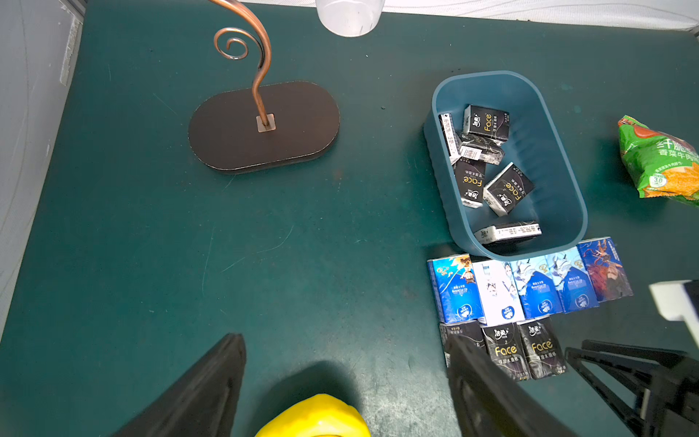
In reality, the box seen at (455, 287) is 54 millimetres wide.
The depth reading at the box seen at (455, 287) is 310 millimetres.
